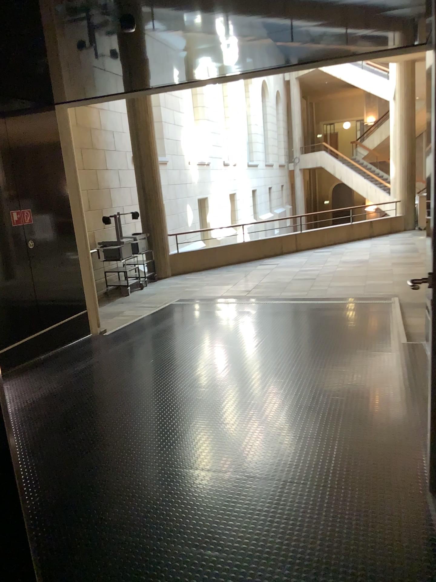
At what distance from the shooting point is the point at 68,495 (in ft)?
8.38

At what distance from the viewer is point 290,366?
434 cm

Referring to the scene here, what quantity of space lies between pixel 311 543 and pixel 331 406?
1.49 m

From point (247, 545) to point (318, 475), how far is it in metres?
0.67

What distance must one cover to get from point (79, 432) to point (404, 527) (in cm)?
214

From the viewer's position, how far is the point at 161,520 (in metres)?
2.32

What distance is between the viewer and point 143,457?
2936 mm

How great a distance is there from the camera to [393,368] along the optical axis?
4.02 metres

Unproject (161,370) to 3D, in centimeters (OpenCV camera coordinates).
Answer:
(-51, 78, 439)

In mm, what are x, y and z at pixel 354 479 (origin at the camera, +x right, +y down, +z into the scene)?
(725, 1030, 2553)

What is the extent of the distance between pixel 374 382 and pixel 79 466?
2287mm

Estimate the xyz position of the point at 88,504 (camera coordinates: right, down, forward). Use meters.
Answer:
(-0.66, 1.12, 2.47)

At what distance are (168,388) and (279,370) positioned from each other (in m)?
0.99

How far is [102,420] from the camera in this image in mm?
3510

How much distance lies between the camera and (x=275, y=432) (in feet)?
10.5

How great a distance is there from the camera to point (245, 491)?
2.52 meters

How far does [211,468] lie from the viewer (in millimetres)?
2771
